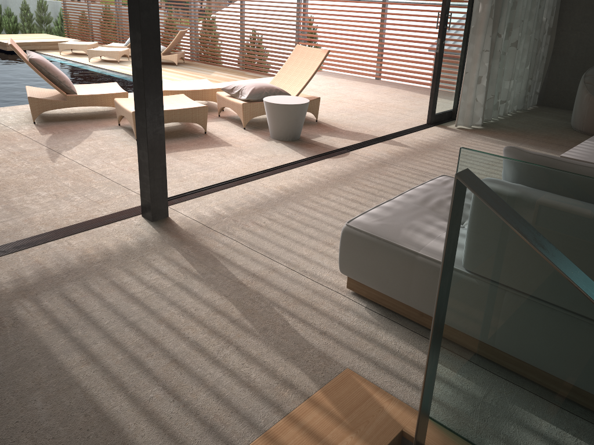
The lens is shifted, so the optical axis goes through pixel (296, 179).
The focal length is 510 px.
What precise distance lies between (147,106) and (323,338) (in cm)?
168

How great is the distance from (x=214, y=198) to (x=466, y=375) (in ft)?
7.65

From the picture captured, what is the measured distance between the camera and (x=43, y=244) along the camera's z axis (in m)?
2.88

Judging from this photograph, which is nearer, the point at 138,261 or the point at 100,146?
the point at 138,261

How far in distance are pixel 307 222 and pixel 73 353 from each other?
1.64 m

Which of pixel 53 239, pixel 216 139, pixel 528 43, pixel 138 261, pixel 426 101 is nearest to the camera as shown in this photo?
pixel 138 261

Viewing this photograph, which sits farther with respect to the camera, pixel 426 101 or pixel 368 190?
pixel 426 101

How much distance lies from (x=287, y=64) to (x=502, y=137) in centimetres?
265

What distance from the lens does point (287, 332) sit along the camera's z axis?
2.22 m

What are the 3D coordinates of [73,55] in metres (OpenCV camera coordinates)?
(-5.80, -3.23, 13.34)

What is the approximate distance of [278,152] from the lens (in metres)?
4.82

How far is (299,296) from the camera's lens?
8.16 feet

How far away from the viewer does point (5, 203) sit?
3.44m

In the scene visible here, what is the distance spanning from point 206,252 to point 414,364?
1317mm

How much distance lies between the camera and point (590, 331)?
1.36 meters

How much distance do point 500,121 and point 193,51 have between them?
28.8ft

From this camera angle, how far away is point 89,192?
145 inches

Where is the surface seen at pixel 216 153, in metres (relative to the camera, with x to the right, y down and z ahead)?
(-0.75, -0.24, 4.72)

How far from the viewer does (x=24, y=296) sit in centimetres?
239

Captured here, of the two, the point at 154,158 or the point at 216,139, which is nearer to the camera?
the point at 154,158

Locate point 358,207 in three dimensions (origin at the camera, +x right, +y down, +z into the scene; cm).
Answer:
(43, 19, 359)

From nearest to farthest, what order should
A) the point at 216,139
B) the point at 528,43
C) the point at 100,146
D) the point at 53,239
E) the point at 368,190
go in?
1. the point at 53,239
2. the point at 368,190
3. the point at 100,146
4. the point at 216,139
5. the point at 528,43

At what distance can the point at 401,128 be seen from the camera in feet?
19.5
